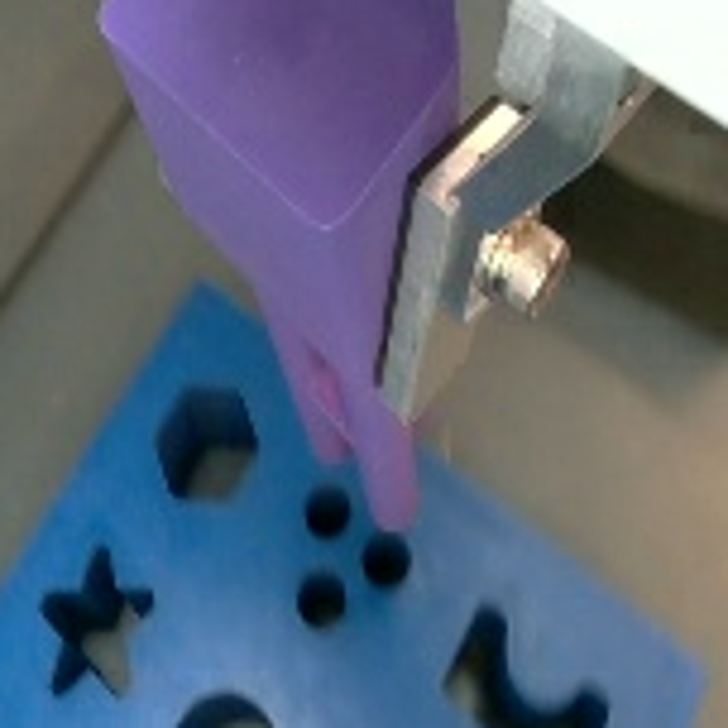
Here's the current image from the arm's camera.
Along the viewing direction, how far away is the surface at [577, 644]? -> 274 mm
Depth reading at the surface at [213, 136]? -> 120 mm
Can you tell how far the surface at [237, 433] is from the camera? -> 338 mm
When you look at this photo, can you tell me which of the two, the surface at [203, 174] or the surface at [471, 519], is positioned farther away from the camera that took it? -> The surface at [471, 519]
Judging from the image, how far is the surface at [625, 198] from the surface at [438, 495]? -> 138 mm
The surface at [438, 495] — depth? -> 294 mm
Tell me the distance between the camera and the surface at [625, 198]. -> 351 mm
